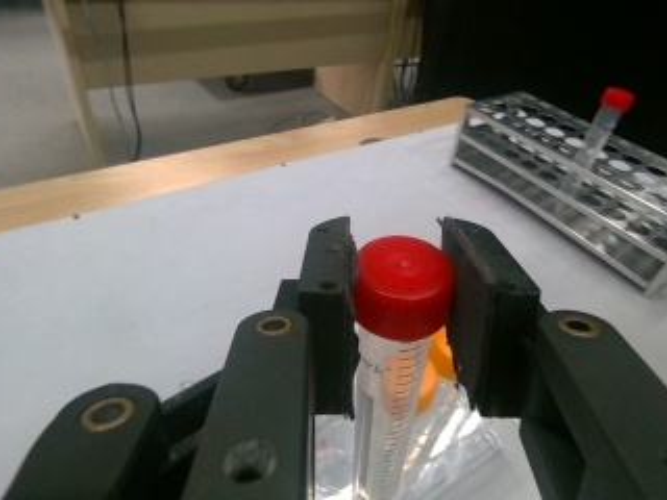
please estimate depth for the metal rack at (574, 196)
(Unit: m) 0.401 m
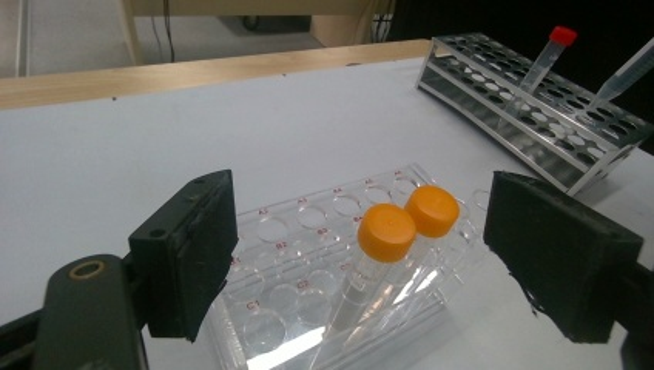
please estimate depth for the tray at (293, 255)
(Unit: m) 0.170 m
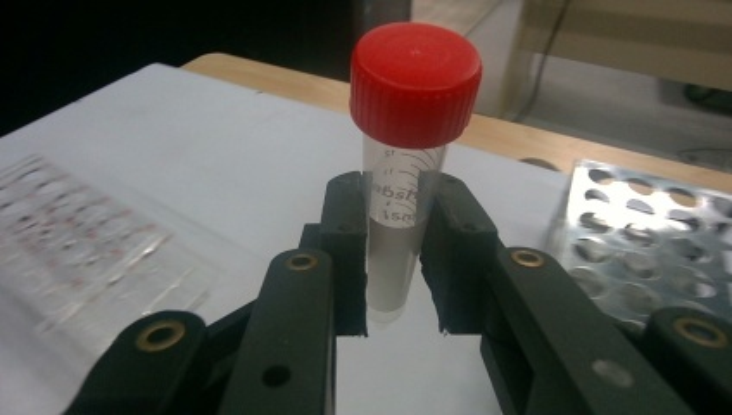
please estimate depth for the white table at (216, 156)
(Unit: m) 0.394 m
